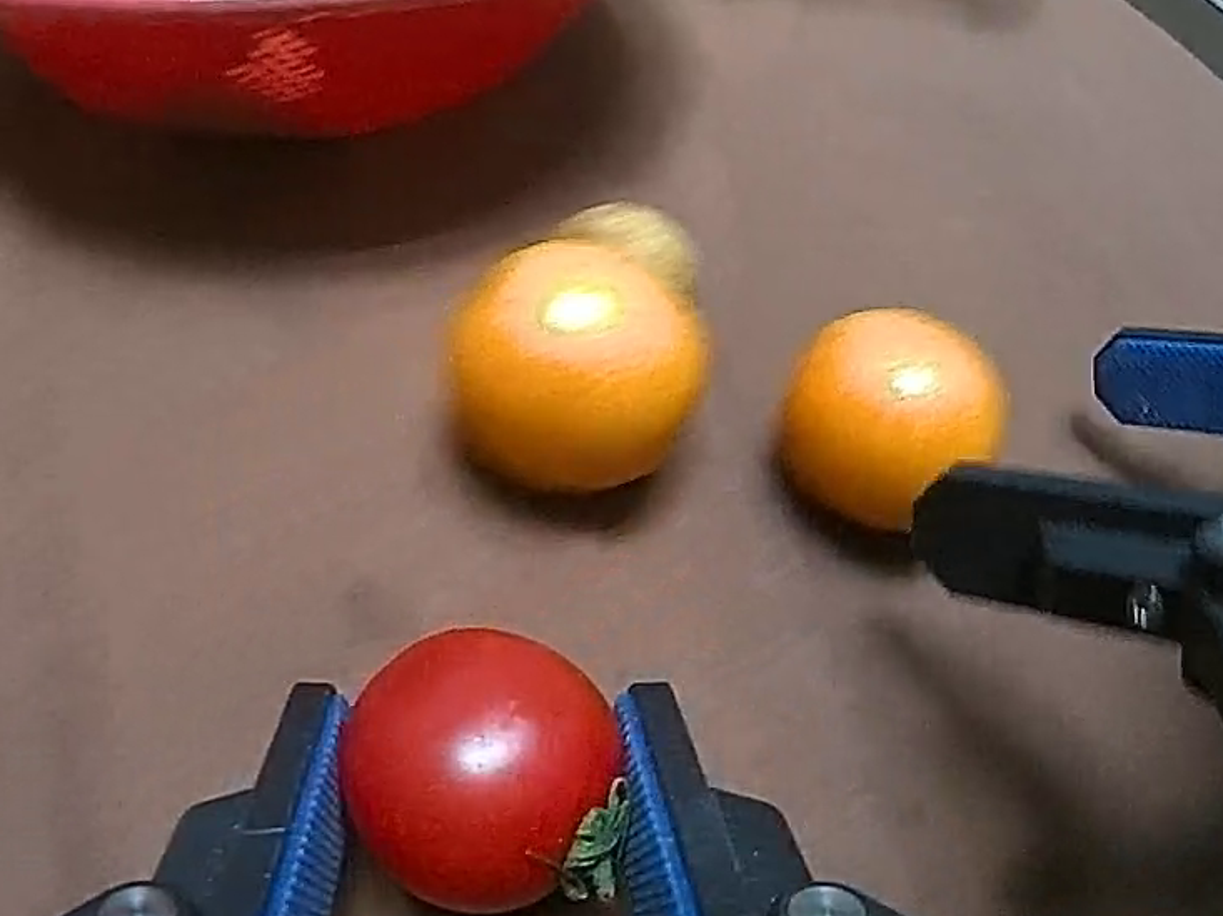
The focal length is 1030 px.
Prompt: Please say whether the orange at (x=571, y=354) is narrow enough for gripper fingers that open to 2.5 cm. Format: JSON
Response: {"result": false}

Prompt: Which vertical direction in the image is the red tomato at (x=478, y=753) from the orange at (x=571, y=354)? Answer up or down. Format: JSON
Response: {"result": "down"}

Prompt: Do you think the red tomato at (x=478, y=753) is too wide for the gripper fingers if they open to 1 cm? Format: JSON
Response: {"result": true}

